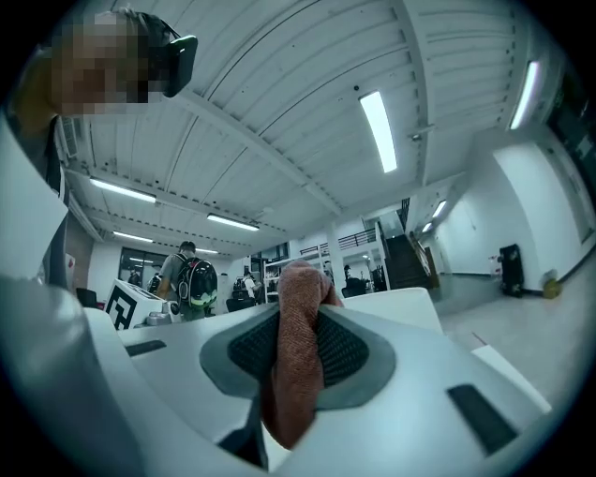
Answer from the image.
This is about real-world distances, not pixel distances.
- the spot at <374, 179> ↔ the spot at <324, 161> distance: 118 centimetres
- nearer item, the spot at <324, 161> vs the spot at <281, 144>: the spot at <281, 144>
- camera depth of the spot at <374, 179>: 248 centimetres
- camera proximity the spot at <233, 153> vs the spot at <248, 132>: the spot at <248, 132>
